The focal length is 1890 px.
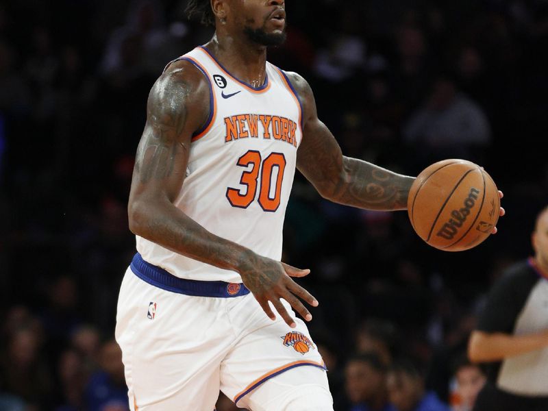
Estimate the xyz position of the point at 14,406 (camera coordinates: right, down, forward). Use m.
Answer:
(-2.49, 1.92, 18.08)

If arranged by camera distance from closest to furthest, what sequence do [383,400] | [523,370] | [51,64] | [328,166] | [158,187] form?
[158,187] → [328,166] → [523,370] → [383,400] → [51,64]

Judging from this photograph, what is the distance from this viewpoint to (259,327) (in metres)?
8.52

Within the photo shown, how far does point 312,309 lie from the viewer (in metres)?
17.8

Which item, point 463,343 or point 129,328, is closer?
point 129,328

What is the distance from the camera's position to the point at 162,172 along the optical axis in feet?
26.5

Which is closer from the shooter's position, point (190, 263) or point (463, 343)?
point (190, 263)

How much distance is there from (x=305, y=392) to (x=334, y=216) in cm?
1246

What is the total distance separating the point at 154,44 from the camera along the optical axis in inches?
880

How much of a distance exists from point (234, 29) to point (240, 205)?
944 millimetres

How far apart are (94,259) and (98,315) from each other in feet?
2.62

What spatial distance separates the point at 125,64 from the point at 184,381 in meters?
14.4

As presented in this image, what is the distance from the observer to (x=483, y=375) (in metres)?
14.0

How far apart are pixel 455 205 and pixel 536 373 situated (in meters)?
3.24

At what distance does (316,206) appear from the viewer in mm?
20344

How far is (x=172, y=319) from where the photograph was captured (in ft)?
27.9

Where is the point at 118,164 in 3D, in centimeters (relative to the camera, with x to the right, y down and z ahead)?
(-171, -45, 2089)

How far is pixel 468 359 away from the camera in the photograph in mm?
14836

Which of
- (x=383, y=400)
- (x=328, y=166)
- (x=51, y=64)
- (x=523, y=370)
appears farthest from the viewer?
(x=51, y=64)

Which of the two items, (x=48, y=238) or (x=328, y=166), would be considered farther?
(x=48, y=238)

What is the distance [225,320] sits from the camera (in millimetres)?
8461

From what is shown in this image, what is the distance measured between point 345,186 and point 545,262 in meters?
2.16

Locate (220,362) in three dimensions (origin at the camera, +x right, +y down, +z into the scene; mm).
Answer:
(-238, 701, 8469)
